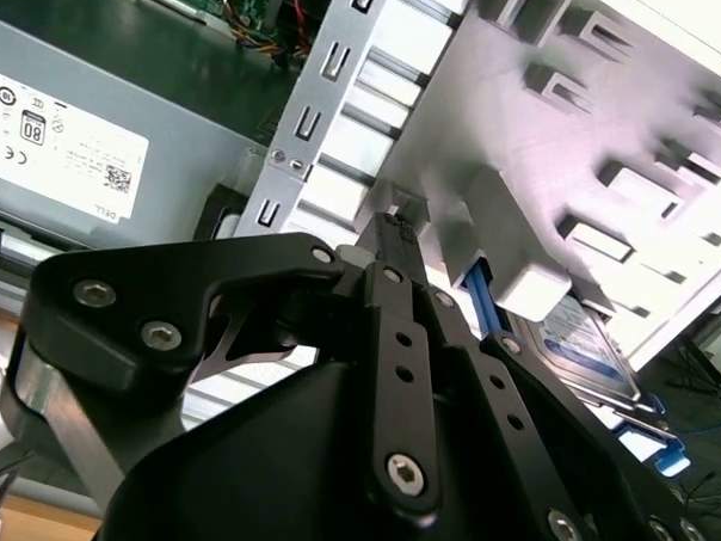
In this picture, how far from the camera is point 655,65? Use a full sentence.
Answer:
Along the camera's viewing axis, point 655,65 is 0.300 m out.
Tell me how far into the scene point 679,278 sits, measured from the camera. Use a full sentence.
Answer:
The picture puts point 679,278 at a depth of 0.392 m.
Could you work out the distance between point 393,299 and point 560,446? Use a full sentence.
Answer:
Point 560,446 lies at a distance from point 393,299 of about 0.048 m.
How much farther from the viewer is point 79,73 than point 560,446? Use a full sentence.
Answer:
From the camera, point 79,73 is more distant than point 560,446 by 0.066 m.
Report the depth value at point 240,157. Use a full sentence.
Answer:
Point 240,157 appears at a camera distance of 0.182 m.
